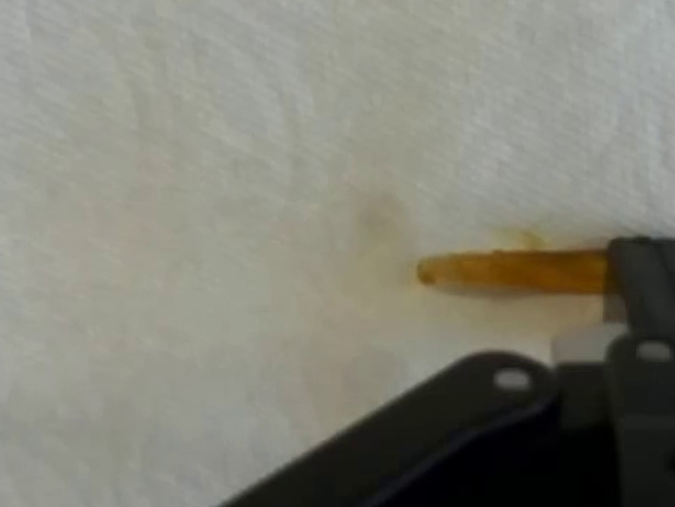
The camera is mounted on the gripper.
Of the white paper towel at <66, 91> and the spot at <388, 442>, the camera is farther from the white paper towel at <66, 91>.
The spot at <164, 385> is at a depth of 18.3 centimeters.
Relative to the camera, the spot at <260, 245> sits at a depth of 17.2 centimeters.
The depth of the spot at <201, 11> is 16.2 centimeters.
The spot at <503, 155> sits 16.1 centimeters from the camera.
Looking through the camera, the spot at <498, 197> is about 16.3 centimeters away.
